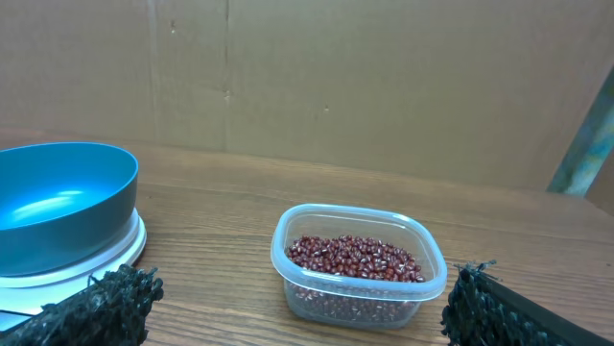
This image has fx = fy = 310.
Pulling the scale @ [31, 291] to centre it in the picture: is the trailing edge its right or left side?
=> Left.
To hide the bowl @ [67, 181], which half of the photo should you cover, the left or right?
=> Left.
